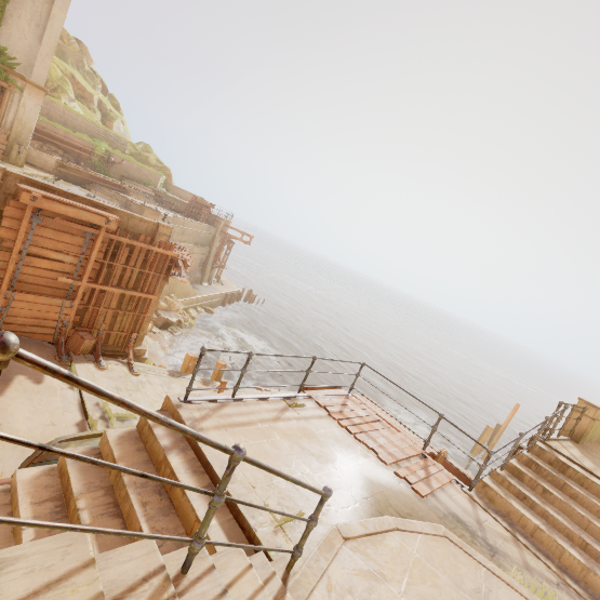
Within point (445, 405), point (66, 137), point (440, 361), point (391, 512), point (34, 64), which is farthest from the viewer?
point (440, 361)

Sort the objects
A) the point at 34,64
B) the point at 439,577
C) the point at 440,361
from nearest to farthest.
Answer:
the point at 439,577
the point at 34,64
the point at 440,361

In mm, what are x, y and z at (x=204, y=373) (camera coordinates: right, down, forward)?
(-6119, 4656, 22054)

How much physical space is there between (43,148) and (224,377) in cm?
1983

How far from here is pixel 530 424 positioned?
52.1 metres

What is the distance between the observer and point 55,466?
473cm

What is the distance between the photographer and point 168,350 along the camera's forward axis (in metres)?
21.5

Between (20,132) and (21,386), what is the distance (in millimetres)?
16541

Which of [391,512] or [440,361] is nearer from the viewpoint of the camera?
[391,512]

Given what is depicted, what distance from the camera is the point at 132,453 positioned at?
192 inches

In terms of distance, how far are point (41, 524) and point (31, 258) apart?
11.7 metres

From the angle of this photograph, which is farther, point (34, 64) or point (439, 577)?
point (34, 64)

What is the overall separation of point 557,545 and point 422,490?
2430mm

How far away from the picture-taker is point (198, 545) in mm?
2346

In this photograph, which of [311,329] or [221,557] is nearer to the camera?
[221,557]

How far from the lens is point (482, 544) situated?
586cm

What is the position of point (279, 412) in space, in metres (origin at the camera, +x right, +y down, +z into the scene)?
(-0.42, 2.21, 6.94)

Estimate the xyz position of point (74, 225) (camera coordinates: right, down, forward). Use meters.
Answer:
(-7.18, -2.38, 10.57)

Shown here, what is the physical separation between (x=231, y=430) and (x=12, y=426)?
19.2 ft

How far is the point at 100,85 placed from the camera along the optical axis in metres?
35.5

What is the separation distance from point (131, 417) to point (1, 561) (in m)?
9.86

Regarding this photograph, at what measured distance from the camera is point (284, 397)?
7619 millimetres

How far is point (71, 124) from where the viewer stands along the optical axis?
82.0 feet
